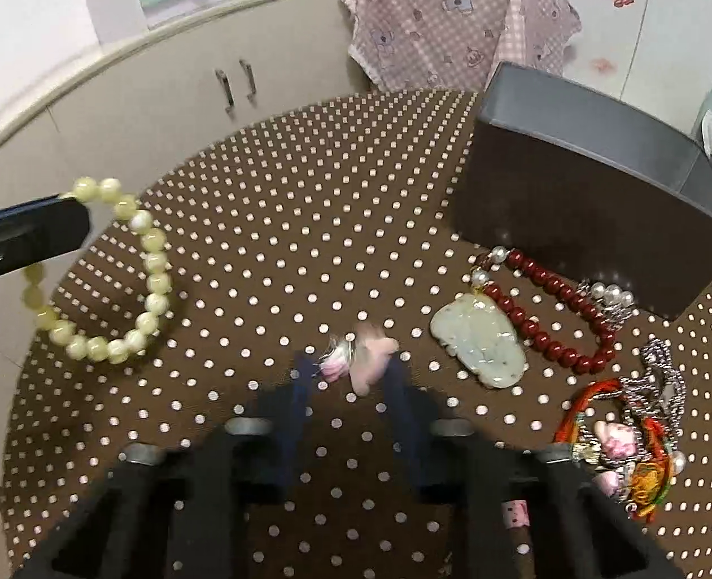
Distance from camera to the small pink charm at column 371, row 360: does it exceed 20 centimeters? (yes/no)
no
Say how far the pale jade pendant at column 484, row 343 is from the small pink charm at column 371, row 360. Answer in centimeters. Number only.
4.4
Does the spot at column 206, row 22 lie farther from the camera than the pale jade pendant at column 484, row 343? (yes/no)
yes
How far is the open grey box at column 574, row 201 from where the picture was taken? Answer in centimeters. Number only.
12.1
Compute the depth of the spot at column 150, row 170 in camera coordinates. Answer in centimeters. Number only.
56.9
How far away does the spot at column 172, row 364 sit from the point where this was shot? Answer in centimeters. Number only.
13.4
